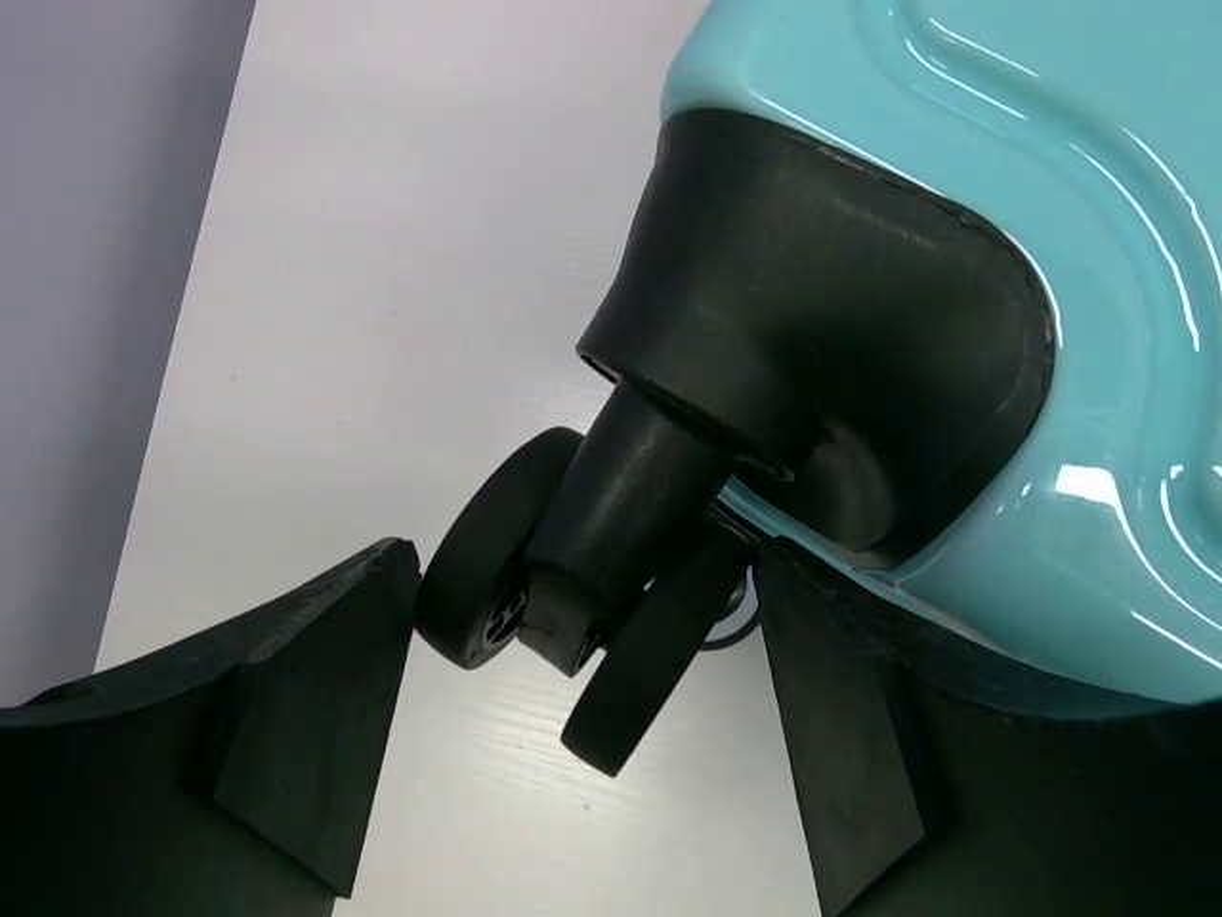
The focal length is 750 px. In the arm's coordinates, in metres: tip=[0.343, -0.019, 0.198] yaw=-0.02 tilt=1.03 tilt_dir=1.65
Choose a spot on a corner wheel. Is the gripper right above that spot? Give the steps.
Corner wheel: at (489, 574)
Spot straight below the gripper: (587, 550)
Error right in the picture ≈ -0.014 m
Error up in the picture ≈ -0.004 m
Picture right, in the arm's axes = (cos(yaw), sin(yaw)) = (cos(-0.02), sin(-0.02)) = (1.000, -0.020)
Picture up, in the arm's axes = (-sin(yaw), cos(yaw)) = (0.020, 1.000)
Move = error right * picture right + error up * picture up = -0.014 * (1.000, -0.020) + (-0.004) * (0.020, 1.000) = (-0.014, -0.004) m
New position = tip + move = (0.343, -0.019) + (-0.014, -0.004) = (0.329, -0.023) m
Distance to move = sqrt((-0.014)^2 + (-0.004)^2) = 0.015 m
Lined up (within 0.02 m)? 0.015 < 0.02, so yes
